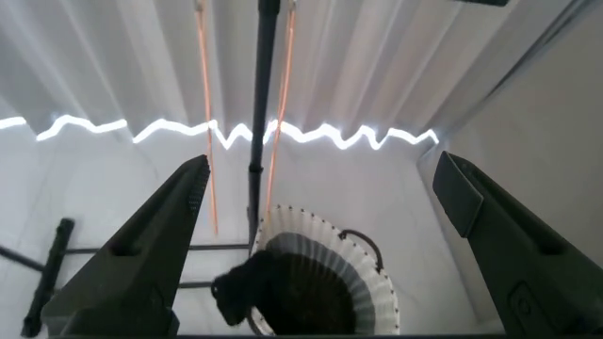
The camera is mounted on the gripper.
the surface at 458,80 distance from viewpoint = 131.1 centimeters
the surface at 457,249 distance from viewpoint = 135.6 centimeters
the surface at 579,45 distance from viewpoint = 96.0 centimeters
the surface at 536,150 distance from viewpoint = 106.8 centimeters
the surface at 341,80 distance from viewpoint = 130.6 centimeters
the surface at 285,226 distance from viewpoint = 96.1 centimeters
